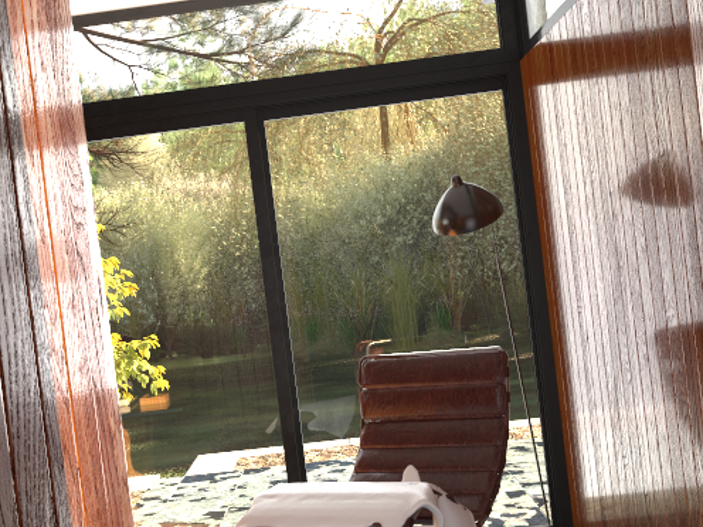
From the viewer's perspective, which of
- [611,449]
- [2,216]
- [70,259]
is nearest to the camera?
[2,216]

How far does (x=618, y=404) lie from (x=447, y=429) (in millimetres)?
722

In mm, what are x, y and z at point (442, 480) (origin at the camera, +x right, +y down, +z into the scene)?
(317, 760, 4412)

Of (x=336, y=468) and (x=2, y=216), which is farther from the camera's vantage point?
(x=336, y=468)

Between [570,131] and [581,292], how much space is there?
0.56 m

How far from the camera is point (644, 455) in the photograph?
12.4ft

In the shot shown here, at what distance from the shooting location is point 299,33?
16.9 feet

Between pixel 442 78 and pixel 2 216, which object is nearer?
pixel 2 216

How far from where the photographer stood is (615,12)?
11.5 feet

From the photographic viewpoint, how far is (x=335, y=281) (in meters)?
5.21

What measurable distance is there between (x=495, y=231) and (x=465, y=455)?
1.13 metres

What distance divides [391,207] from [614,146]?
1620 mm

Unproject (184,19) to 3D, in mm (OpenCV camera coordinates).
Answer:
(-685, -1005, 5156)

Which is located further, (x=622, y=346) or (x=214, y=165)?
(x=214, y=165)

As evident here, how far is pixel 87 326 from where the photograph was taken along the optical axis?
1336 millimetres

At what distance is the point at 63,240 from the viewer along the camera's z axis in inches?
49.5

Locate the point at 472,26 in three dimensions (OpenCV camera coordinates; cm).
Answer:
(48, -96, 517)

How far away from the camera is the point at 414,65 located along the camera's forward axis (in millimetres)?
5155

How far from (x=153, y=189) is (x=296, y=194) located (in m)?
0.59

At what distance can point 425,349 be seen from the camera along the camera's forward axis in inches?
206

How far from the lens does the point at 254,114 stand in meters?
5.16

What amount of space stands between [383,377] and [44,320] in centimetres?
362

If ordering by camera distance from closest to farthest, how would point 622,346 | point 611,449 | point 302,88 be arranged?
point 622,346 → point 611,449 → point 302,88
